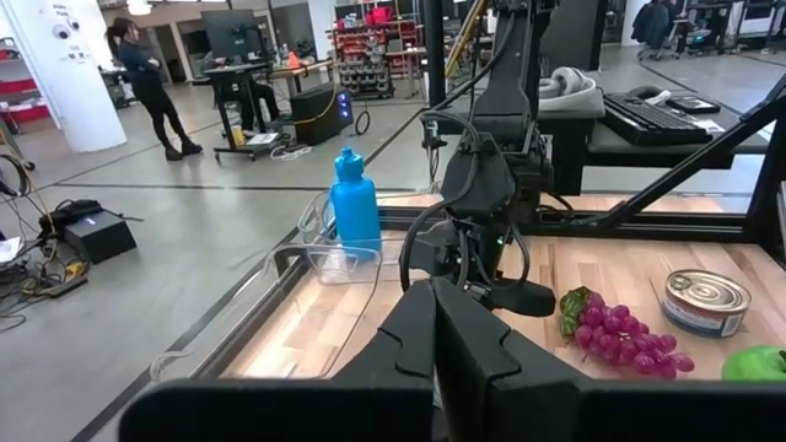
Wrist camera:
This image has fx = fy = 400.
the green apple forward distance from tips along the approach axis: 0.199 m
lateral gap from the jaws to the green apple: right: 0.316 m
